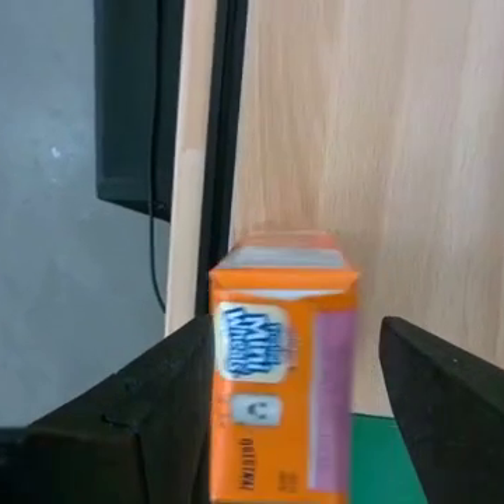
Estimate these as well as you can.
please estimate depth for the orange box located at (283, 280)
In millimetres, please. Answer in a sentence.
The distance between the lens and the orange box is 122 mm.
Give me the side offset to the orange box, measured from the fingertips. In millimetres, please. Answer in a sentence.
The TCP must translate sideways to align with the orange box, by 3 mm left.
